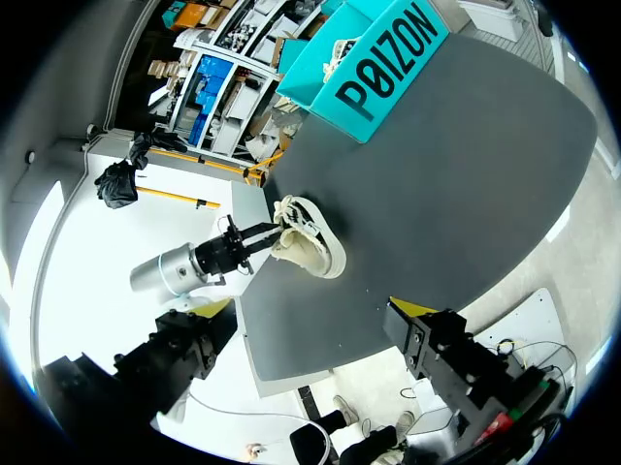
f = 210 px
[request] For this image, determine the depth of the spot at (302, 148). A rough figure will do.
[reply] around 61 cm
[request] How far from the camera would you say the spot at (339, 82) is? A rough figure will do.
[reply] around 28 cm
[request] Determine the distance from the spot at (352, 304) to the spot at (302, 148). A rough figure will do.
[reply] around 48 cm
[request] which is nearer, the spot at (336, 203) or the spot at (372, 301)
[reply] the spot at (372, 301)
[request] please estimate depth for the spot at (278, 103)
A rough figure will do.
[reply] around 169 cm
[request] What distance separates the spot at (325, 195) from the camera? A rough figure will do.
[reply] around 48 cm
